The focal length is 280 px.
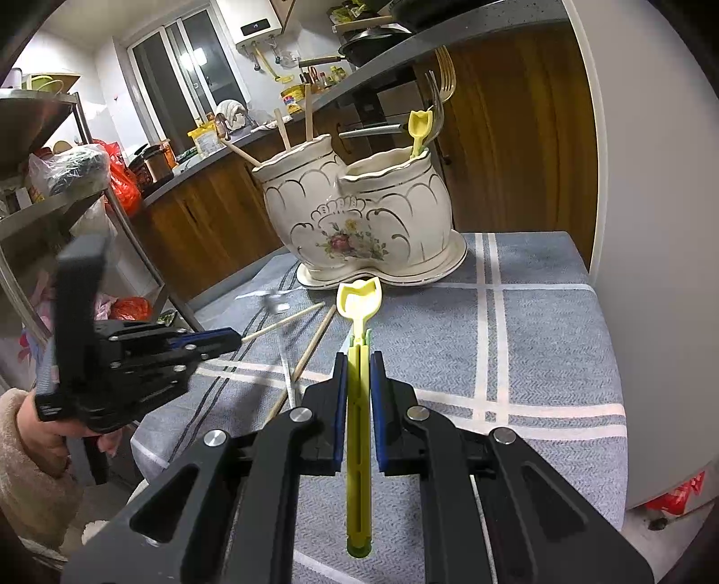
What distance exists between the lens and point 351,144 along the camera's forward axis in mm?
1012

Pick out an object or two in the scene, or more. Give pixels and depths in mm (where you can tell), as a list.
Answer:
- yellow utensil (358, 314): 143 mm
- wall (651, 269)

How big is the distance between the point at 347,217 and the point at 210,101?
2213mm

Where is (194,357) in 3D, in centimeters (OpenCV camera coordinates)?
(-11.8, 4.6, 17.3)

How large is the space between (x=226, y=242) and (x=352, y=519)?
5.404 feet

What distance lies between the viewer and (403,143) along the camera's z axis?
26.23 inches

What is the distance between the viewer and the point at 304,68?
141.7cm

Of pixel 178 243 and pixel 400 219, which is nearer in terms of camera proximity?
pixel 400 219

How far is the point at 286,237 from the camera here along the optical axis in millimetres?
255

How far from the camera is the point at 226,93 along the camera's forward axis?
1.513 metres

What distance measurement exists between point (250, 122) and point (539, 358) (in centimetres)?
202.3

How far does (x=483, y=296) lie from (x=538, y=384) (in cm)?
9.7

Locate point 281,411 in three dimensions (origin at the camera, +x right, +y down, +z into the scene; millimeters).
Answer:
(-60, 92, 199)

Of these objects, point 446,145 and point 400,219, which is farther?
point 446,145

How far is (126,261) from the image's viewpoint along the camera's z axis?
959 millimetres

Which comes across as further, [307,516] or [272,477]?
[307,516]

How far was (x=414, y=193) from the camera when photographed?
195 millimetres

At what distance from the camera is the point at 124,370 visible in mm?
127
